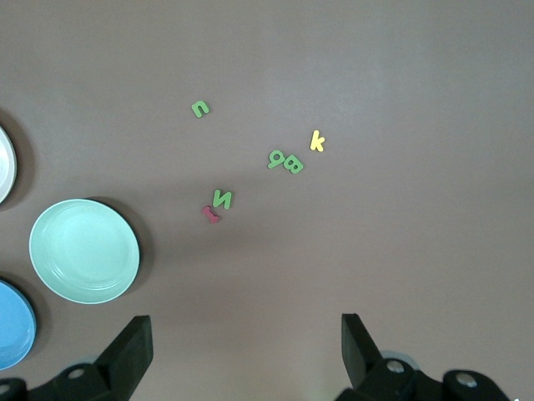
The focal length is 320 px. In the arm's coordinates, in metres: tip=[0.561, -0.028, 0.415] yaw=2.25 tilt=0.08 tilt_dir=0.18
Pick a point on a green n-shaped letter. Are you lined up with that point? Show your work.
Green n-shaped letter: pixel (227, 198)
Spot straight below the gripper: (269, 192)
Offset right in the picture ≈ -0.074 m
Offset up in the picture ≈ -0.011 m
Picture right, in the arm's axes = (cos(yaw), sin(yaw)) = (cos(2.25), sin(2.25)) = (-0.628, 0.778)
Picture up, in the arm's axes = (-sin(yaw), cos(yaw)) = (-0.778, -0.628)
Move = offset right * picture right + offset up * picture up = -0.074 * (-0.628, 0.778) + (-0.011) * (-0.778, -0.628) = (0.055, -0.051) m
Goal = tip + move = (0.561, -0.028) + (0.055, -0.051) = (0.616, -0.079) m
Distance to move = sqrt(0.055^2 + (-0.051)^2) = 0.075 m
Lined up (within 0.02 m)? 0.075 >= 0.02, so no
